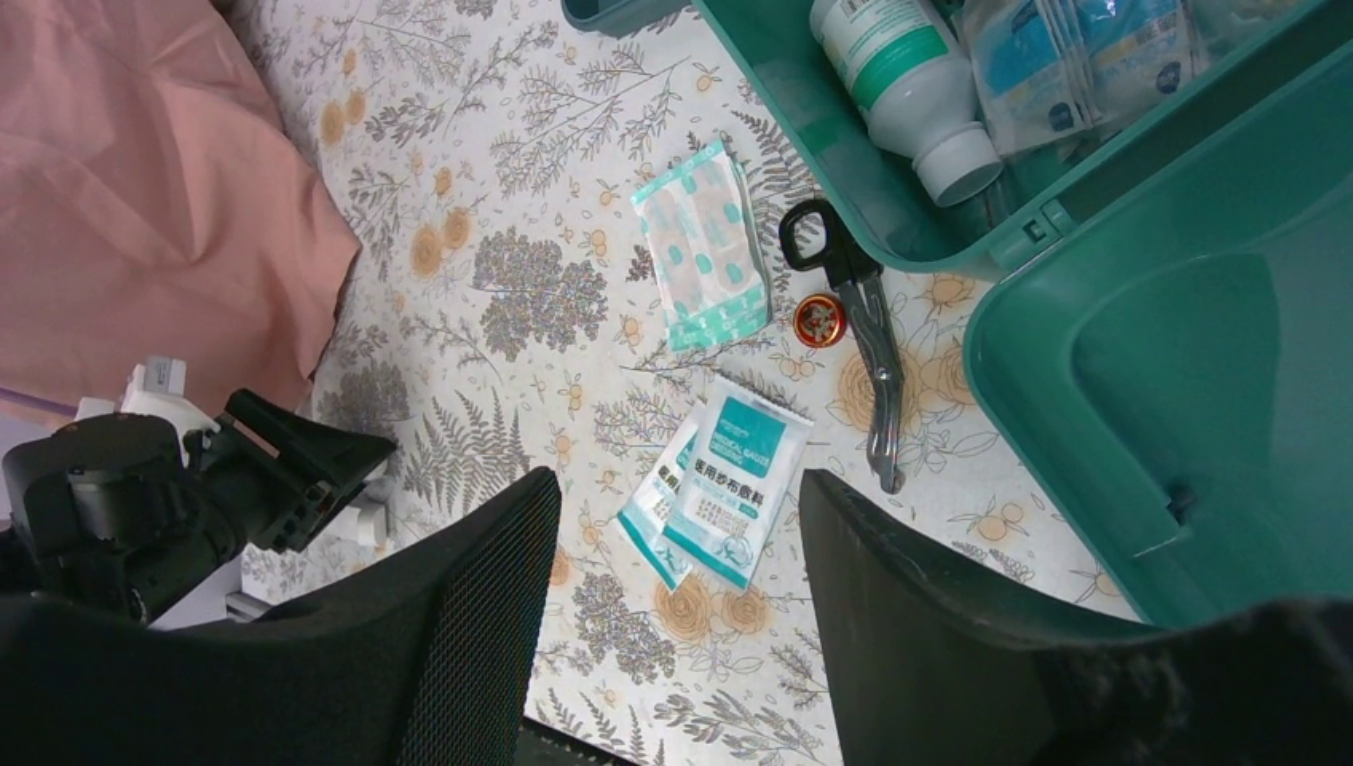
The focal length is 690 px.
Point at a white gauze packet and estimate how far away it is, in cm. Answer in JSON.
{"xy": [753, 434], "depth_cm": 35.5}
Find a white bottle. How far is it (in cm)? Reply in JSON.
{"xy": [903, 67], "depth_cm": 26.1}
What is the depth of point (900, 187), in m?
0.27
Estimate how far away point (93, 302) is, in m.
0.52
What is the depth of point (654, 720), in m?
0.41
